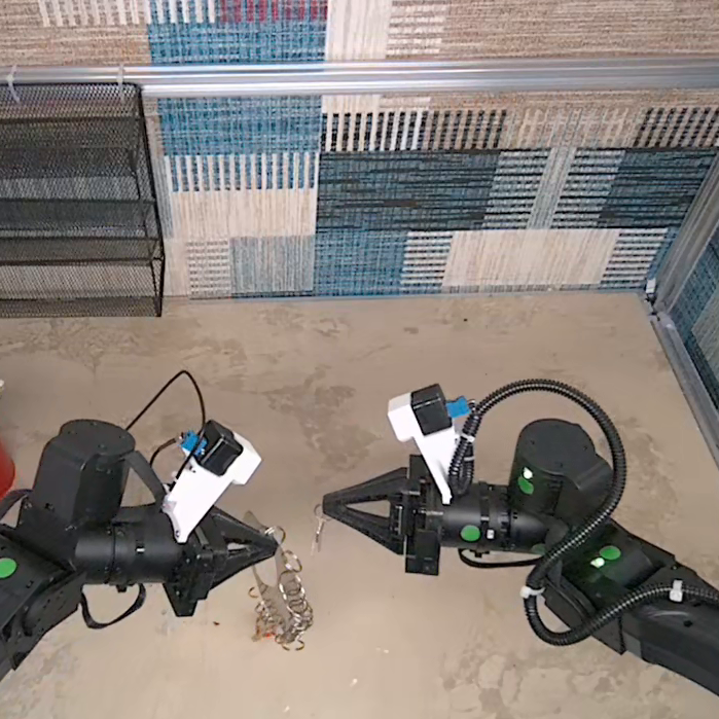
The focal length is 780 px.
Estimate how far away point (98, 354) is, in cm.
117.5
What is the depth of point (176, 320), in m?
1.227
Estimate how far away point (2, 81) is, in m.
0.933
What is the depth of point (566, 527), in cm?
60.0
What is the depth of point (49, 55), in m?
0.946
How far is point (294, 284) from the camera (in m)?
1.259
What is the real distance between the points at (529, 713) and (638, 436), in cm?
42.3
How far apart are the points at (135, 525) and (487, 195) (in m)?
0.775
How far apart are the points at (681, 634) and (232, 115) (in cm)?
78.6
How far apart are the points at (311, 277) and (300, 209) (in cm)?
13.5
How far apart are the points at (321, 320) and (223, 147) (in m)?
0.306
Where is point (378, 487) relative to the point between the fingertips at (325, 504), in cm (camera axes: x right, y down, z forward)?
4.4, -1.8, -2.0
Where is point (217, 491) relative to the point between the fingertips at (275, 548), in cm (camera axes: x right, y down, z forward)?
-4.7, -6.1, -7.2
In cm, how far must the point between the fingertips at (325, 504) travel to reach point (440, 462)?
11.1
